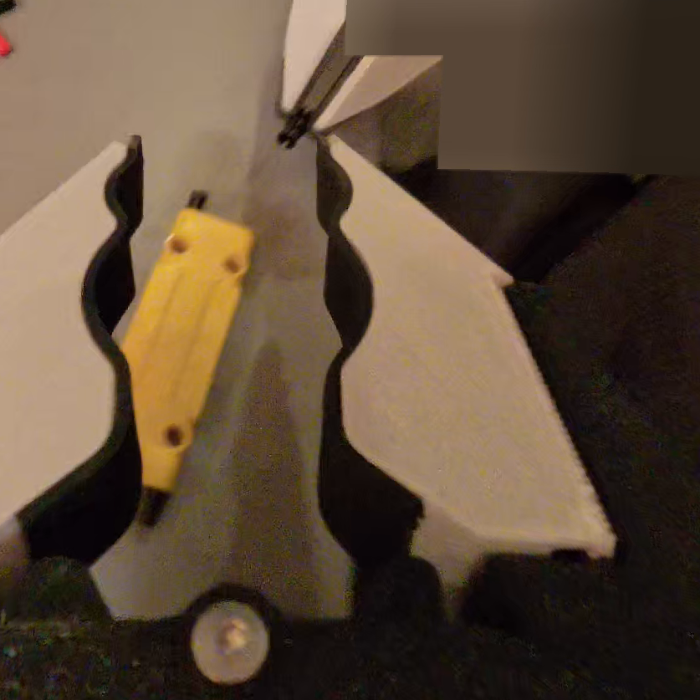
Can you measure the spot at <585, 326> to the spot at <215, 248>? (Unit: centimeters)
About 10.6 centimeters apart.
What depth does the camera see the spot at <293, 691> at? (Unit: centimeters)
Its depth is about 5.6 centimeters.
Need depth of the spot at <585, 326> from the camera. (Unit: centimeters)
Approximately 20.5 centimeters.
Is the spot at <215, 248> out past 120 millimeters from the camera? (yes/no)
Yes
